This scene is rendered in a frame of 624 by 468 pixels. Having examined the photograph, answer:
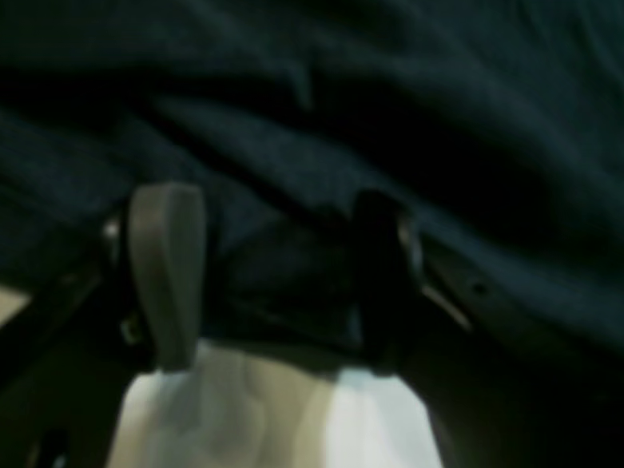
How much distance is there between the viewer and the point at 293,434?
11.3 cm

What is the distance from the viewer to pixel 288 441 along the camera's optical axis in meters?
0.112

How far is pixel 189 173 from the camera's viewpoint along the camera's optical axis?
11.3 centimetres

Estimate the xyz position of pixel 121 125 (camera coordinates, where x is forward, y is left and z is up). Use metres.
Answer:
(0.111, 0.050, 0.028)

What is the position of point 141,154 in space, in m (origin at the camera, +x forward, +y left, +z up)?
(0.111, 0.044, 0.020)

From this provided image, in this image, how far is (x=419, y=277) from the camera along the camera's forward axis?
7.9 cm

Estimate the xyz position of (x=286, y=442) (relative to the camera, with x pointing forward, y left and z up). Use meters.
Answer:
(0.112, 0.007, -0.055)

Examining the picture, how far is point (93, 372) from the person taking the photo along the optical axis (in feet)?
0.232

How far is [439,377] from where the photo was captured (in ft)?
0.259

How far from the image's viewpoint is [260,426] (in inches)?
4.37

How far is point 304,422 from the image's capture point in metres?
0.113

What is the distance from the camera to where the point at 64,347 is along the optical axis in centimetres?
6.3
